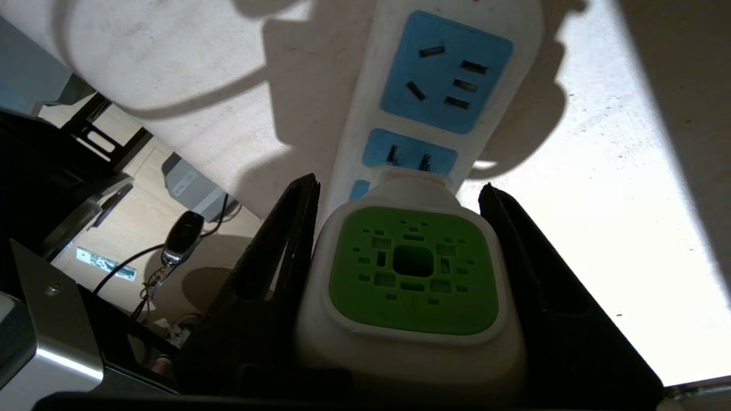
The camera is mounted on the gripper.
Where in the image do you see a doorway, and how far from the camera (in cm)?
Not in frame
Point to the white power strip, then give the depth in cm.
366,113, 13.3 cm
